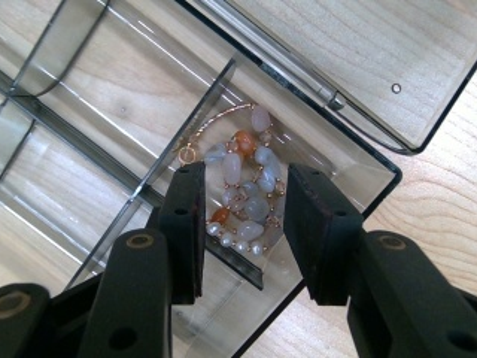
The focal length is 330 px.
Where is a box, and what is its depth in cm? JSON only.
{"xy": [63, 93], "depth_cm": 14.2}
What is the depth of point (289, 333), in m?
0.154
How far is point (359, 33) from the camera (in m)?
0.131
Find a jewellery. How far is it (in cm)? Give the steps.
Pixel: (243, 223)
Edges: (215, 115), (266, 248)
Size in pixels = sqrt((266 - 215)^2 + (248 - 115)^2) = 142 px
True size: about 6.4 cm
Distance = focal length * true size / size in pixels = 330 * 6.4 / 142 = 14.9 cm
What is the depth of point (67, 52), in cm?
13.7
